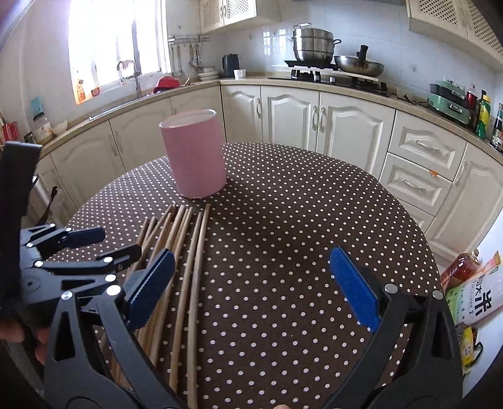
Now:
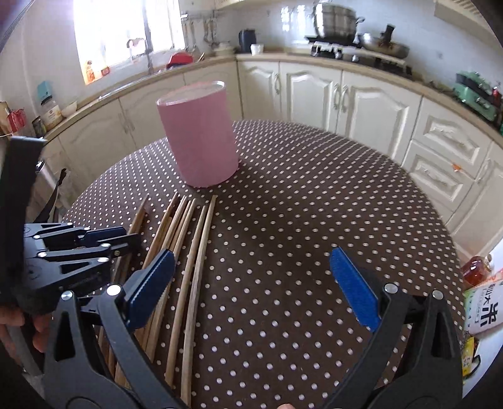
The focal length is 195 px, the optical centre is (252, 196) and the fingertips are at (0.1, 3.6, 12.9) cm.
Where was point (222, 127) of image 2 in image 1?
[215, 148]
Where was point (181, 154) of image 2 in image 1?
[179, 170]
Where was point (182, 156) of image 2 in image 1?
[179, 172]
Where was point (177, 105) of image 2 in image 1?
[177, 128]
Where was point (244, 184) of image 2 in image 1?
[232, 195]
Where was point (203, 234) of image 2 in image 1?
[200, 235]
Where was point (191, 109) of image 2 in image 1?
[189, 132]
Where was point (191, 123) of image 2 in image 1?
[189, 144]
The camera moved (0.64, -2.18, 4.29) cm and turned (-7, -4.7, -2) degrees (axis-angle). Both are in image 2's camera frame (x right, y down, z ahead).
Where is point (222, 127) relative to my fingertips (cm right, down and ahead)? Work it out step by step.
Same point in image 1: (215, 148)
Lens distortion: small
Corrected for the turn = (215, 148) rotated by (7, 4.7, 2) degrees = (232, 122)
Shift in x = 232 - 222 = 10 px
Pixels from centre = 232 - 252 = -20 px
Depth = (focal length × move right - pixels from centre × move ahead) / shift = (195 × 0.64 - (-20) × 4.29) / 10 = (124.8 - (-85.8)) / 10 = 210.6 / 10 = 21.1 cm
Right of the camera ≈ -3.5 cm
Down from the camera ≈ -7.8 cm
Offset = (right, down, depth) - fingertips = (-3.5, -7.8, 21.1) - (0.1, 3.6, 12.9) = (-3.6, -11.4, 8.2) cm
Between the fingers? no
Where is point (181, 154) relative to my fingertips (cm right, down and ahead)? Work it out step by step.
Same point in image 1: (179, 170)
Lens distortion: small
Corrected for the turn = (179, 170) rotated by (7, 4.7, 2) degrees = (197, 144)
Shift in x = 197 - 181 = 16 px
Pixels from centre = 197 - 252 = -55 px
Depth = (focal length × move right - pixels from centre × move ahead) / shift = (195 × 0.64 - (-55) × 4.29) / 16 = (124.8 - (-235.95)) / 16 = 360.75 / 16 = 22.5 cm
Right of the camera ≈ -8.8 cm
Down from the camera ≈ -5.1 cm
Offset = (right, down, depth) - fingertips = (-8.8, -5.1, 22.5) - (0.1, 3.6, 12.9) = (-8.9, -8.7, 9.6) cm
Between the fingers? no
